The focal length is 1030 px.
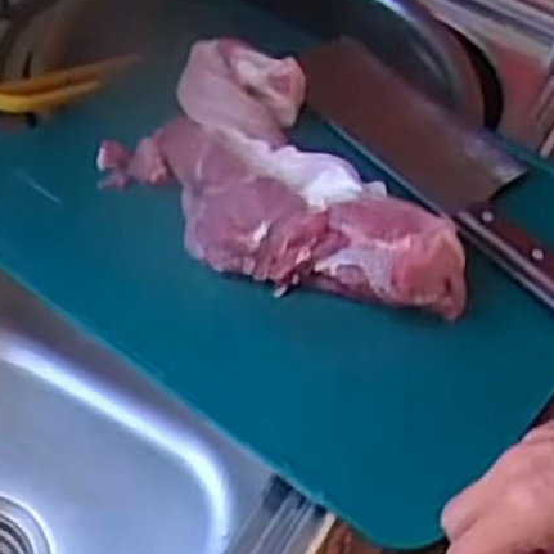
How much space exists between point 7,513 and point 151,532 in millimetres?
105

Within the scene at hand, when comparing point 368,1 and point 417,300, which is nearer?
point 417,300

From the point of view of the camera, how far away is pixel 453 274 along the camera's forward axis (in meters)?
0.592

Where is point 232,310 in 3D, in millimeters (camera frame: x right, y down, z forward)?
(-27, 20, 616)

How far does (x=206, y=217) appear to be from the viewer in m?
0.612

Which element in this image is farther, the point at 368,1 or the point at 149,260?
the point at 368,1

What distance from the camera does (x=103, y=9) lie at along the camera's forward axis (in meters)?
0.779

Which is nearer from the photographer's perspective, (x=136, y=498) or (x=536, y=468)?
(x=536, y=468)

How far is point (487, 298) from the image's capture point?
0.614 m

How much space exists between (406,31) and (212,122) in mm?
234

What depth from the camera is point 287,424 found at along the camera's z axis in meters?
0.556

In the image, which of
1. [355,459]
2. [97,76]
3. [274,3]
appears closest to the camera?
[355,459]

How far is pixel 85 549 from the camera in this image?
0.722 m

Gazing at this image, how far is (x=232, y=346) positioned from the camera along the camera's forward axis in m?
0.594

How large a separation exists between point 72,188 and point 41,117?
2.63 inches

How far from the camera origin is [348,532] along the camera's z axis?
0.521 metres

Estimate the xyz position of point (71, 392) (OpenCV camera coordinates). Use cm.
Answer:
(-15.6, 8.8, 77.4)

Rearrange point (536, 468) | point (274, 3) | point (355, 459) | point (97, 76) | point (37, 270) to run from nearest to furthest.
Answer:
point (536, 468) → point (355, 459) → point (37, 270) → point (97, 76) → point (274, 3)

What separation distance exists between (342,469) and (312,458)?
0.67 inches

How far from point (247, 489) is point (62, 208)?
24.1 cm

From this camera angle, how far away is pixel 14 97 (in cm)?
67.9

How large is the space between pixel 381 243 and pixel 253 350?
95mm

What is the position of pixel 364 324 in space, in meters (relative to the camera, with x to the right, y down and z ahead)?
(0.051, 0.028, 0.606)
